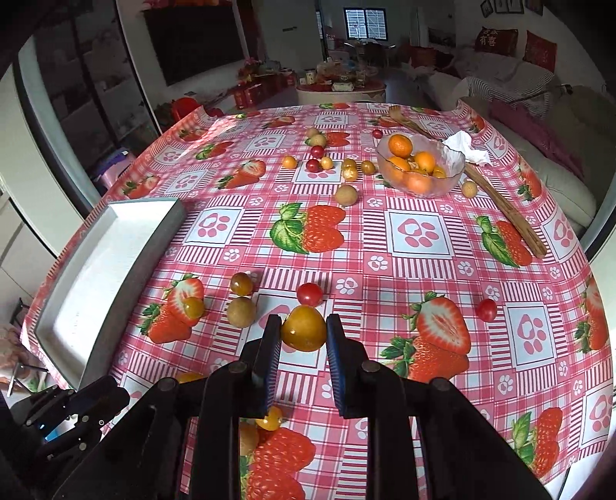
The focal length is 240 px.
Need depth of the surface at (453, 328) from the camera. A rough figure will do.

0.17 m

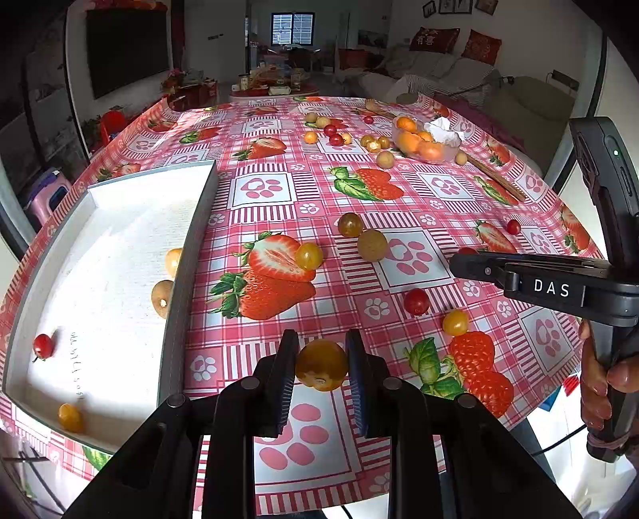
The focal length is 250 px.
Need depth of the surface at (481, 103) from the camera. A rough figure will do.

1.18 m

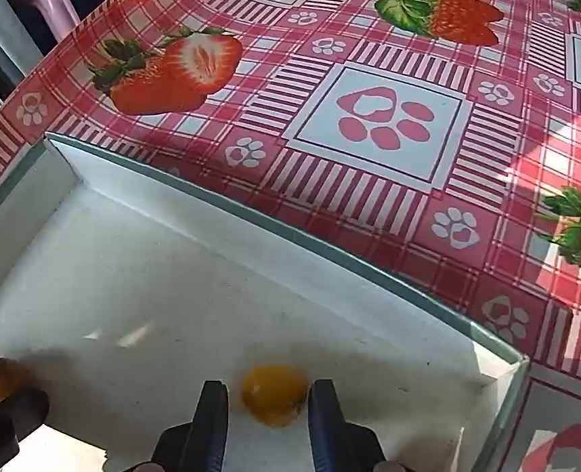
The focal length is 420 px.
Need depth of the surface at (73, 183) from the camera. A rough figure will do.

0.19 m

